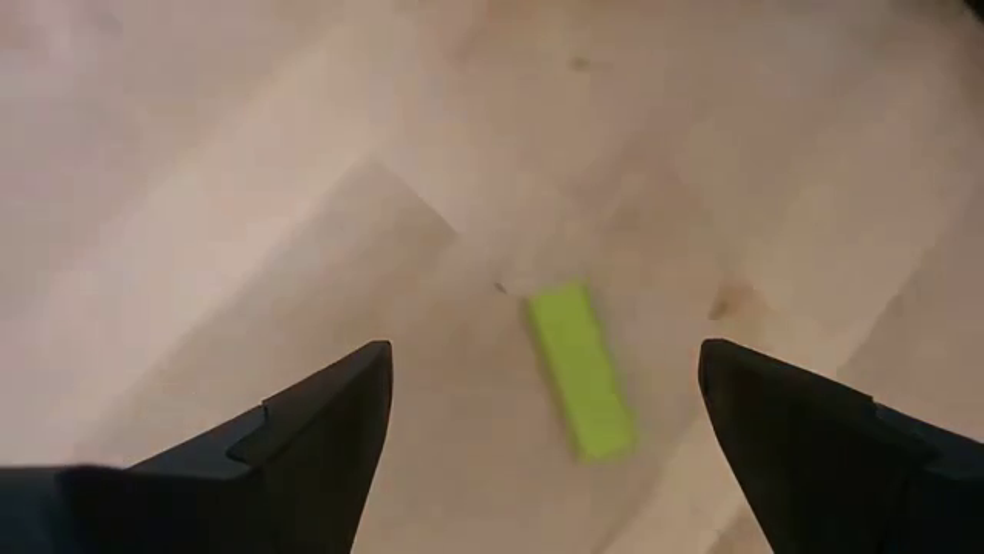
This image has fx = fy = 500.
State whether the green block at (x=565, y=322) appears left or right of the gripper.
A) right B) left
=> A
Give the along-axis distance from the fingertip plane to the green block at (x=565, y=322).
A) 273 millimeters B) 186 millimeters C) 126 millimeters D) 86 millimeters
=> D
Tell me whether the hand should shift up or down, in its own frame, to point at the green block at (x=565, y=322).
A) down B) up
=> A
